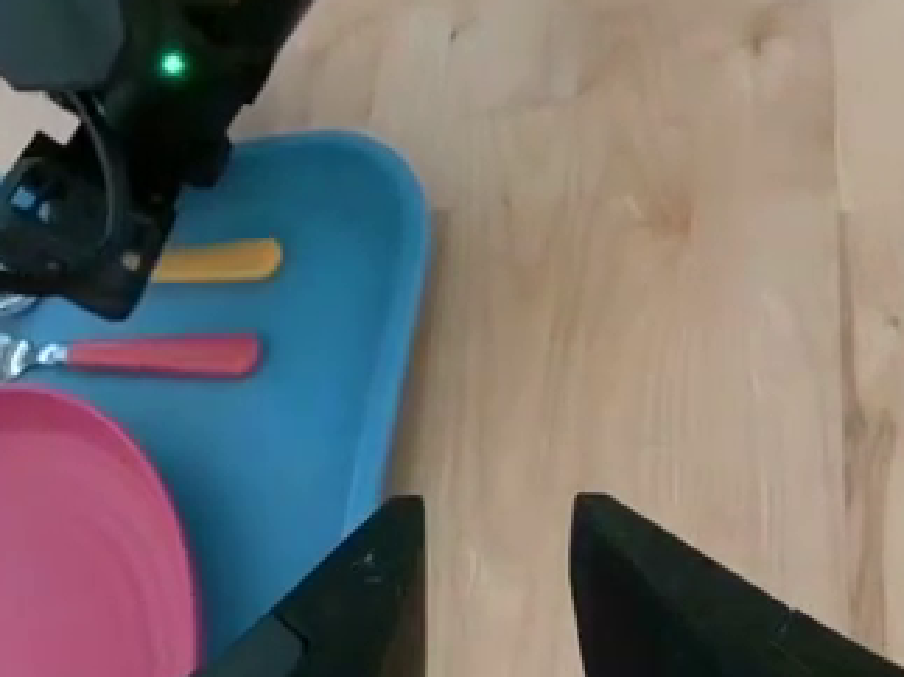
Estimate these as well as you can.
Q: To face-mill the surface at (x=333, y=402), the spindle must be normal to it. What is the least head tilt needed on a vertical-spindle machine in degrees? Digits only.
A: 0
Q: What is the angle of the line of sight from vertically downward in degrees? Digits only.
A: 35
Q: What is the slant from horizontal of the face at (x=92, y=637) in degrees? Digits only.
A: 3
